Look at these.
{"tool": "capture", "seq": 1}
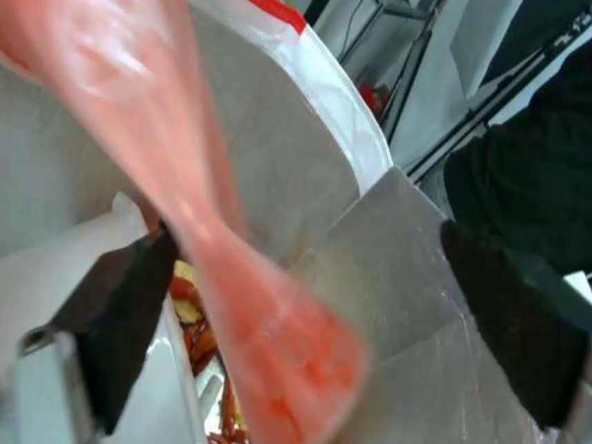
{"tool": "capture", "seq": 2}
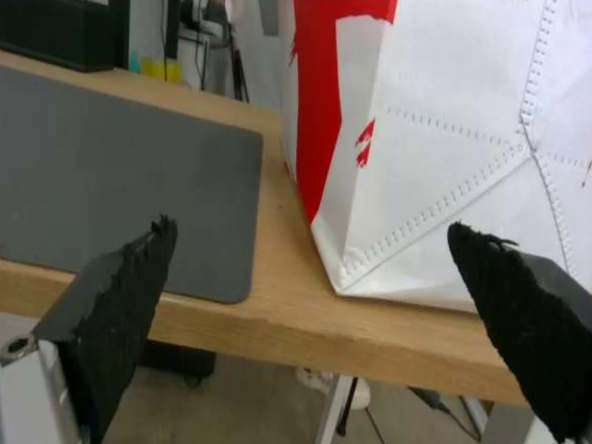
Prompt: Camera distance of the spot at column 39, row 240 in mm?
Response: The spot at column 39, row 240 sits about 201 millimeters away.

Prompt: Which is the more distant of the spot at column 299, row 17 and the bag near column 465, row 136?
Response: The spot at column 299, row 17.

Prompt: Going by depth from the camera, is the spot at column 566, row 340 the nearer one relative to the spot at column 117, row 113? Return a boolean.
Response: True

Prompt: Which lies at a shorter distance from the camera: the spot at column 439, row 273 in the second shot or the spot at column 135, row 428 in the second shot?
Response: The spot at column 439, row 273 in the second shot is nearer.

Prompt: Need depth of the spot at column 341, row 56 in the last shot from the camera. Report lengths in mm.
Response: It's roughly 212 millimeters from the lens.

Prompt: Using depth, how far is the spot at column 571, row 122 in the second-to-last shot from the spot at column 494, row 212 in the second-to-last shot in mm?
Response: Straight line: 164 millimeters.

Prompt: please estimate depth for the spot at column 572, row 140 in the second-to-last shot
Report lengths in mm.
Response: Somewhere near 595 millimeters.

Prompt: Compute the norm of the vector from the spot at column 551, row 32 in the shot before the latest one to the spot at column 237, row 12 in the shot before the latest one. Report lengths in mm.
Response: Somewhere around 1543 millimeters.

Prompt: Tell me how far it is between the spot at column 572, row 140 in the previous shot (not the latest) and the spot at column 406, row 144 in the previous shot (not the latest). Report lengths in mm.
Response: approx 1942 millimeters

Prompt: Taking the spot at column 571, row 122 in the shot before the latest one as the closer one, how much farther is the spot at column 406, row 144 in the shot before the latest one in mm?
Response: 1884 millimeters more distance.

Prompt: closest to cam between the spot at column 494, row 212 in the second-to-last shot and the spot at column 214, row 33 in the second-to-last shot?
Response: It's the spot at column 214, row 33 in the second-to-last shot.

